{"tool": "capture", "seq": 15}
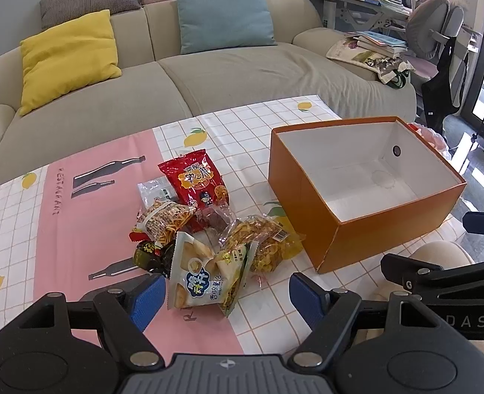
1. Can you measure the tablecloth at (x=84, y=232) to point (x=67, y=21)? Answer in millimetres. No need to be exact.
1134 millimetres.
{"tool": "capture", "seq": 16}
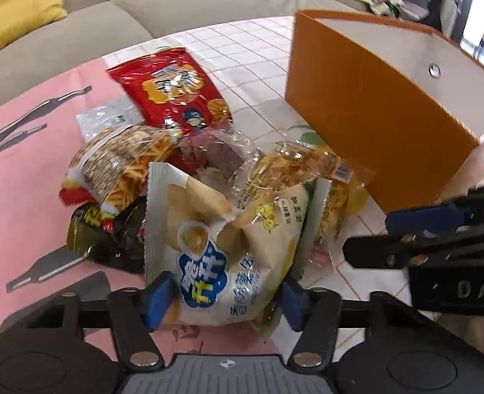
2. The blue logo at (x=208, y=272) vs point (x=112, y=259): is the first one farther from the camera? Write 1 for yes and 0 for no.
0
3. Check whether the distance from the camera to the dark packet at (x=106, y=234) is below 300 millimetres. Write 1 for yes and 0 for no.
1
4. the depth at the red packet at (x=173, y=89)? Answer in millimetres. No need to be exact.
246 millimetres.
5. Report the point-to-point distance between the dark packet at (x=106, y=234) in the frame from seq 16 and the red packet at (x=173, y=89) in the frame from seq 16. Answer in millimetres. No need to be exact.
147 millimetres.
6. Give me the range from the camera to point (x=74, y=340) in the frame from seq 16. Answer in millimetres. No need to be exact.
57 millimetres.
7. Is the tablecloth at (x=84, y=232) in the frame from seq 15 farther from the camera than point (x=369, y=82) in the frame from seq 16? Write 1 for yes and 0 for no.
1
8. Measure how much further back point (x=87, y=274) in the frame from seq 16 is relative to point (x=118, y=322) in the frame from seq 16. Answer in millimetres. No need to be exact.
121 millimetres.
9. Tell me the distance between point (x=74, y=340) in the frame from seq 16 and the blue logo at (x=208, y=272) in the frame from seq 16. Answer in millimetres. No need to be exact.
91 millimetres.
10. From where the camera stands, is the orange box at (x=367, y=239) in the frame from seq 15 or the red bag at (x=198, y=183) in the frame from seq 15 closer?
The orange box.
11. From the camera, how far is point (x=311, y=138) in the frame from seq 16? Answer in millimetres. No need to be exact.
288 millimetres.
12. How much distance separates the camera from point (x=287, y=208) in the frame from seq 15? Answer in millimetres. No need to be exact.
454 millimetres.
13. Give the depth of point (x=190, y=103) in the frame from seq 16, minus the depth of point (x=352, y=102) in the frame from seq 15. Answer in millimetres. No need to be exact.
-678 millimetres.
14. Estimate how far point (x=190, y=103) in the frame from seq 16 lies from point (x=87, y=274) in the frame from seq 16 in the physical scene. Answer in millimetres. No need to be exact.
179 millimetres.
